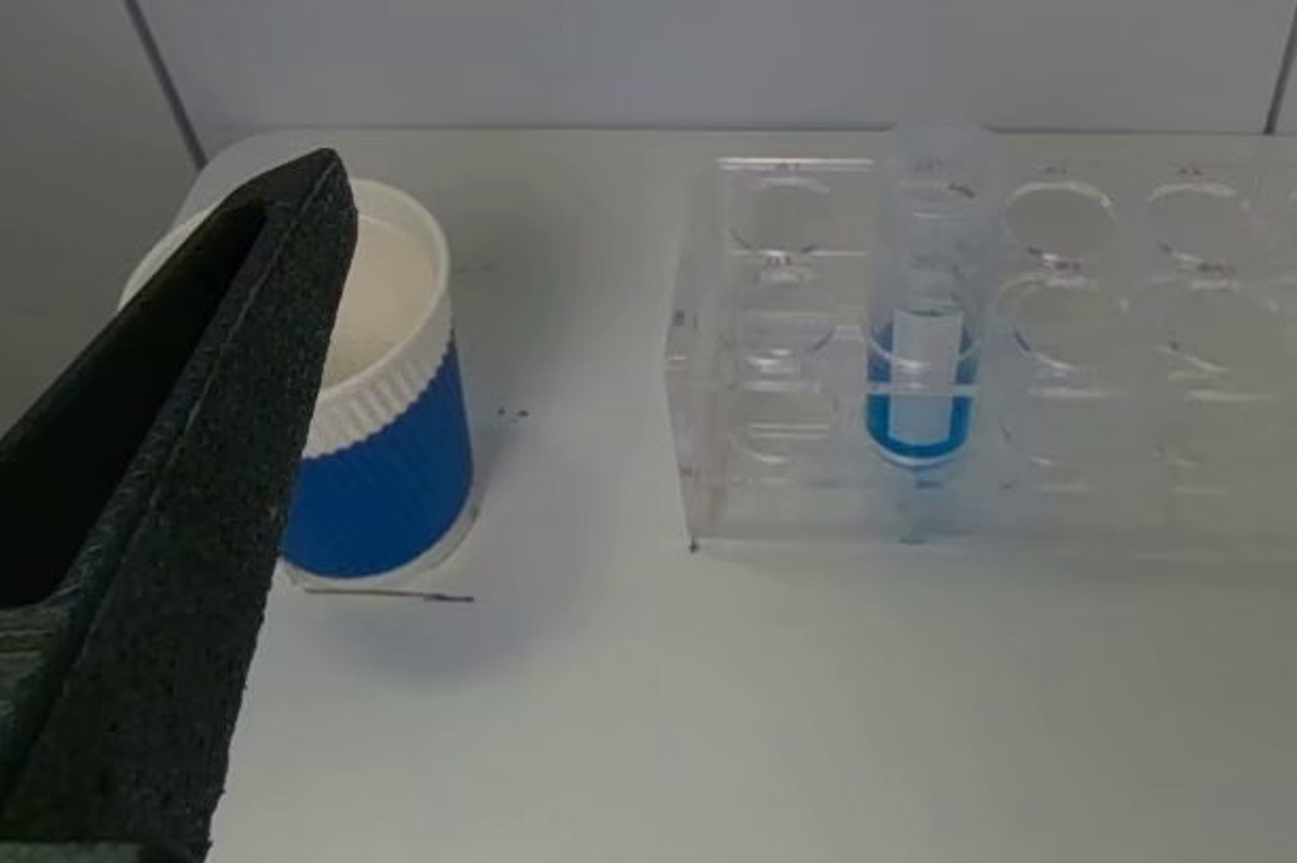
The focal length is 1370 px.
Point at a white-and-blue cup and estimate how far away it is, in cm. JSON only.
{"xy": [386, 476], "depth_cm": 35.2}
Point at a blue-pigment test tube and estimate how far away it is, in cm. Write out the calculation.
Position in the image: (923, 216)
Edges: (869, 290), (989, 303)
Apparent size = √((989 - 869)² + (303 - 290)²) = 121 px
Actual size ≈ 2.8 cm
Distance from the camera = focal length · actual size / apparent size = 1370 · 2.8 / 121 = 31.7 cm
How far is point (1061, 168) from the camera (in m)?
0.478
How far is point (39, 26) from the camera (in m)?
0.491
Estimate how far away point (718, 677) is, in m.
0.363
